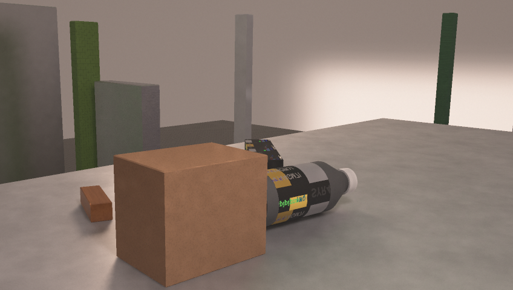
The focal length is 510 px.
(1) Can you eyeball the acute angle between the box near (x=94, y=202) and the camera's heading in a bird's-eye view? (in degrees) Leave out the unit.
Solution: 27
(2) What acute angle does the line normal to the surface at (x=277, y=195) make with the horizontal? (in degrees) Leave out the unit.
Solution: 21
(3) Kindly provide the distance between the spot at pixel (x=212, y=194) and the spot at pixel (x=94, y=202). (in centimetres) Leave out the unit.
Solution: 19
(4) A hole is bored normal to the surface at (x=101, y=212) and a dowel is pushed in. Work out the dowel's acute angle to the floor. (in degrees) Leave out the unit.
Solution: 0
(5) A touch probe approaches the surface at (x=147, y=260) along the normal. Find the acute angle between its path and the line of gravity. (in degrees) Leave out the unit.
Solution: 90
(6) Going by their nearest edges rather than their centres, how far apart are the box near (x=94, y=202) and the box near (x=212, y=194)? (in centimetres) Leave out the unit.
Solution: 9
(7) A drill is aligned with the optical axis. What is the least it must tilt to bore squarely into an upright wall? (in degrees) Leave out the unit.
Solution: 10
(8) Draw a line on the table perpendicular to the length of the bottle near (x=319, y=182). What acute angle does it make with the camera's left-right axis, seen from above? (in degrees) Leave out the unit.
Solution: 51
